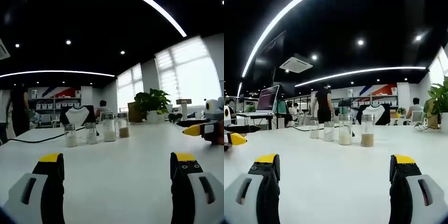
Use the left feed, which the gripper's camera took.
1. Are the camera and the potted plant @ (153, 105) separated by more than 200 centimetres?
nope
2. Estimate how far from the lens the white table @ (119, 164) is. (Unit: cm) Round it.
21 centimetres or so.
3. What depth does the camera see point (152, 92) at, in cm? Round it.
About 96 centimetres from the camera.
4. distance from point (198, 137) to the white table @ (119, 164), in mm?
Looks like 346 millimetres.
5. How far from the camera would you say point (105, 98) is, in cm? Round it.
The camera is 555 centimetres from point (105, 98).
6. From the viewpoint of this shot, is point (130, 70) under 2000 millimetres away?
nope
